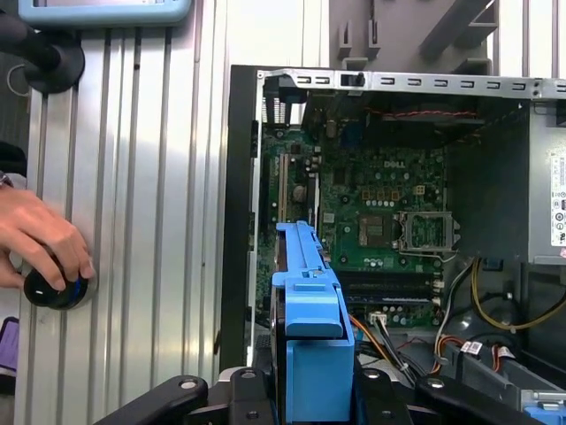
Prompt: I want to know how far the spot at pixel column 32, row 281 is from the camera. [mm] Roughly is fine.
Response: ~397 mm.

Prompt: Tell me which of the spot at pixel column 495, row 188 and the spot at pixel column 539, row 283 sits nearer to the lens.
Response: The spot at pixel column 495, row 188.

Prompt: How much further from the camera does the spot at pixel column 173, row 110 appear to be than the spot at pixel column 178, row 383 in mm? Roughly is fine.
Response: ~353 mm.

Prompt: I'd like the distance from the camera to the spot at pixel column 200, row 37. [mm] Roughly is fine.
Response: ~468 mm.

